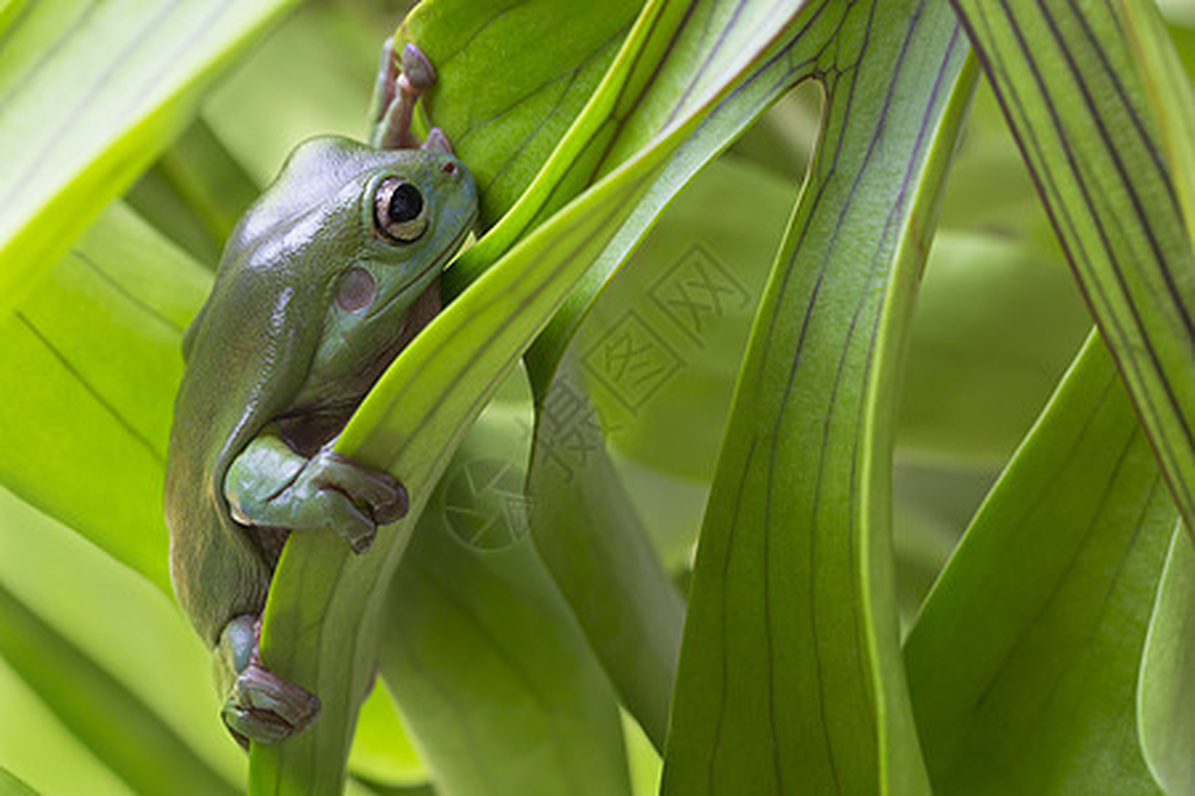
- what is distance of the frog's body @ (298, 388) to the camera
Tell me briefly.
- The camera is 26.3 centimetres from the frog's body @ (298, 388).
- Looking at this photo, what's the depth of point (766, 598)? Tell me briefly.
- Roughly 24.1 centimetres.
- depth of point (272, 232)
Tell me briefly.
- Depth: 26.8 centimetres.
